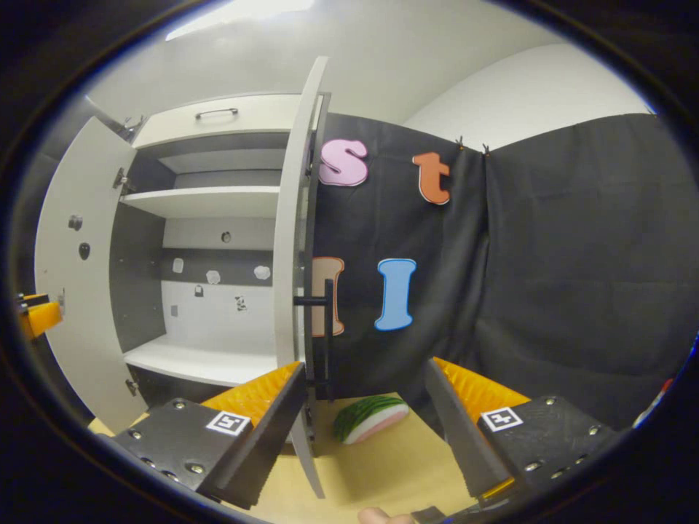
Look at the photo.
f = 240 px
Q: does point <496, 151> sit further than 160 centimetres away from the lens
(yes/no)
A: No.
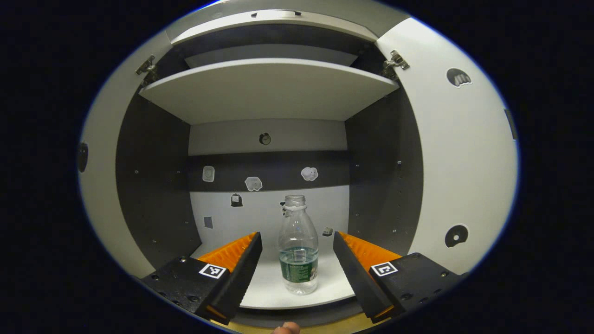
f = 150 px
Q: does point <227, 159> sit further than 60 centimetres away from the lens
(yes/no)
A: No.
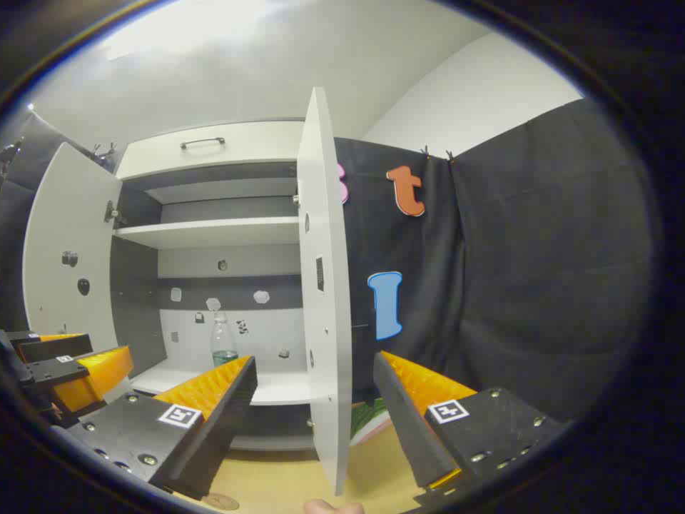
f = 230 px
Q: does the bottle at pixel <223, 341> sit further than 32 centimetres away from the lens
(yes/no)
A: Yes.
